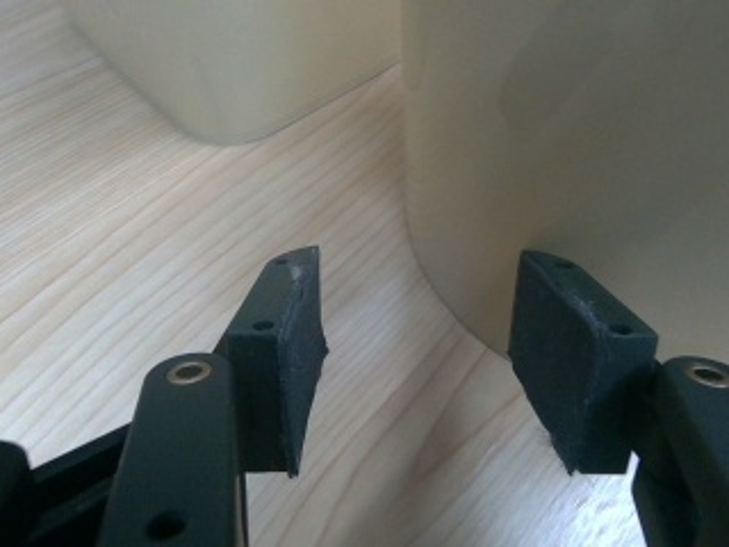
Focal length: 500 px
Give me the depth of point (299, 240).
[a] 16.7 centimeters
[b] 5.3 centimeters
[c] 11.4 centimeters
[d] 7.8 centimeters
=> [a]
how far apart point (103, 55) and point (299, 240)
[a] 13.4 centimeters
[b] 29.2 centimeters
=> [a]
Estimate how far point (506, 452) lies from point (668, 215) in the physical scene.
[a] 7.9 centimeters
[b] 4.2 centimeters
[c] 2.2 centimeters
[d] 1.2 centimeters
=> [a]
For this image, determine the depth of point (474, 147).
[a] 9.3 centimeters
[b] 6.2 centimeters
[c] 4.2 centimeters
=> [a]
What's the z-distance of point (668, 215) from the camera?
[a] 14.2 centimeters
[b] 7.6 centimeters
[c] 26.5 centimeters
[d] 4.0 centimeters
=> [b]
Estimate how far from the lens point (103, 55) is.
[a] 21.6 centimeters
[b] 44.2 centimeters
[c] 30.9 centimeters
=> [a]
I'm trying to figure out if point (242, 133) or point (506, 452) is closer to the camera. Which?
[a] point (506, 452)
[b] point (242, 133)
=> [a]
